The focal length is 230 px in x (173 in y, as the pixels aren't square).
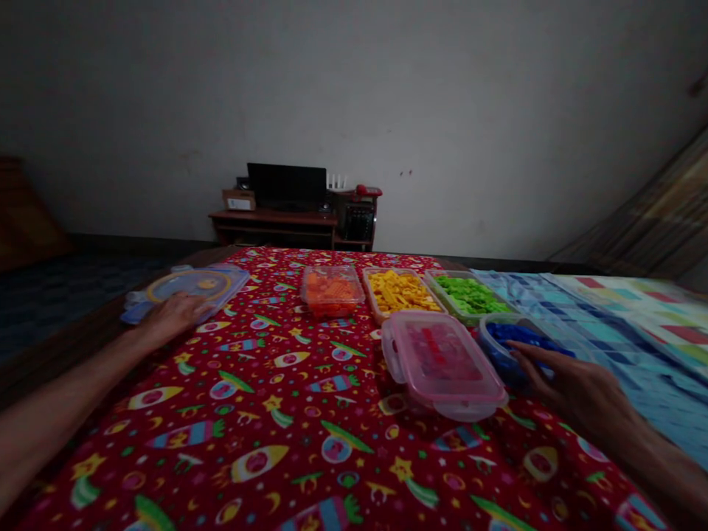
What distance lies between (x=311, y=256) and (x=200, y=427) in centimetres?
59.3

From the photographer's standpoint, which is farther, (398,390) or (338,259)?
(338,259)

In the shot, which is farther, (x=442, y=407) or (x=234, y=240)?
(x=234, y=240)

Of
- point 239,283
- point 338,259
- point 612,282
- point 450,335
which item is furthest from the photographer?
point 612,282

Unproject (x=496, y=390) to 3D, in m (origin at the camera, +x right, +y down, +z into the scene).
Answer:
(0.177, 0.207, 0.281)

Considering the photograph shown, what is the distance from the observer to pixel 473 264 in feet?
7.232

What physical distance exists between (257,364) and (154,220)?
183.2cm

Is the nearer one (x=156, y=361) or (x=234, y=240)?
(x=156, y=361)

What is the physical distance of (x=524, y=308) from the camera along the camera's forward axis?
1051mm

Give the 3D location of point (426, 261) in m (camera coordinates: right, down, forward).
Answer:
(0.259, -0.020, 0.832)

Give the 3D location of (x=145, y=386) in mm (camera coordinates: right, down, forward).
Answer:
(-285, 218, 306)

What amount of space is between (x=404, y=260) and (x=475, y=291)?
11.71 inches

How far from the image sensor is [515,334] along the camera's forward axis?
388mm

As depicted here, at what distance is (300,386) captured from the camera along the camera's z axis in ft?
1.052

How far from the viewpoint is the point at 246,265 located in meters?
0.666

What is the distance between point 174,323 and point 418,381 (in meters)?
0.357

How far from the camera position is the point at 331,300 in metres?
0.458

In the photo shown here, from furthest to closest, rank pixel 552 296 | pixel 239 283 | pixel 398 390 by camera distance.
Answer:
pixel 552 296 → pixel 239 283 → pixel 398 390

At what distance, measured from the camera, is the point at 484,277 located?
4.163ft

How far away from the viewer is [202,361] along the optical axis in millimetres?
347

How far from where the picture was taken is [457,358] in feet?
1.032

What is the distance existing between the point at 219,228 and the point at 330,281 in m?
1.267

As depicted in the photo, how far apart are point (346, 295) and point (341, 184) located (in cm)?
147.1
